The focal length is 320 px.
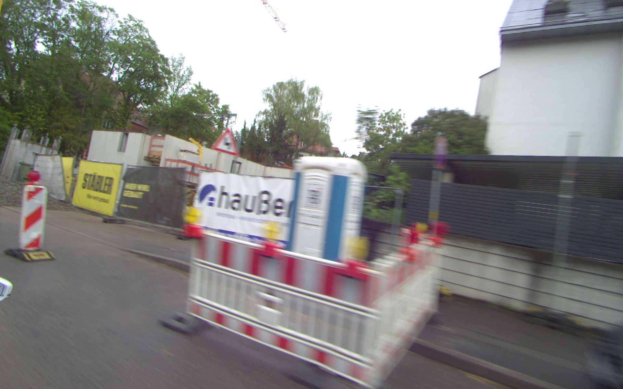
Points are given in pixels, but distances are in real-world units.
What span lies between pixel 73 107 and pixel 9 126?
6.84 m

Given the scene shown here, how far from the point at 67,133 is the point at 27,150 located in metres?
11.6

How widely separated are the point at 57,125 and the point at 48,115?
282 cm

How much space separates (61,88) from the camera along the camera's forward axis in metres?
26.5

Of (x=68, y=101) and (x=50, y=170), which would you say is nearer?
(x=50, y=170)

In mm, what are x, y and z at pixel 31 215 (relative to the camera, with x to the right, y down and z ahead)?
(-8619, 349, 9804)

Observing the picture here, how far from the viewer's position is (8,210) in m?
10.3

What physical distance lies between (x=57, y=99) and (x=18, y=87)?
10.6 ft

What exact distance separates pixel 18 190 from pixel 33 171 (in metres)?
6.66

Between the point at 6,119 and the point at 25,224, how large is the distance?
23.1 metres

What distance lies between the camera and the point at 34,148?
18352 mm

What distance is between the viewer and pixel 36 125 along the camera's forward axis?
2618cm

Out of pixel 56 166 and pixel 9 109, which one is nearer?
pixel 56 166

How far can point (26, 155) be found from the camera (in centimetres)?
1811

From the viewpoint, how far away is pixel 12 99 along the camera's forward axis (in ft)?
108

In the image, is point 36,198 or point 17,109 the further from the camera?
point 17,109

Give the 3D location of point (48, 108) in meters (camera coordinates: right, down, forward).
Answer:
(-23.04, -7.93, 27.94)

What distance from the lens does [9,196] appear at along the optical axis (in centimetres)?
1120

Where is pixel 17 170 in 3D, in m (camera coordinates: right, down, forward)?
(-16.48, -1.79, 17.85)

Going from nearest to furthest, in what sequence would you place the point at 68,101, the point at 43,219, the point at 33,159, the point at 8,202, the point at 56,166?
1. the point at 43,219
2. the point at 8,202
3. the point at 56,166
4. the point at 33,159
5. the point at 68,101

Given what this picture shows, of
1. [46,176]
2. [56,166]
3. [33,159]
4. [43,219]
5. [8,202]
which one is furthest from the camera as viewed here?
[33,159]

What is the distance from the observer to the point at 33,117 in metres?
25.8

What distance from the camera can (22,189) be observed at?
38.8ft
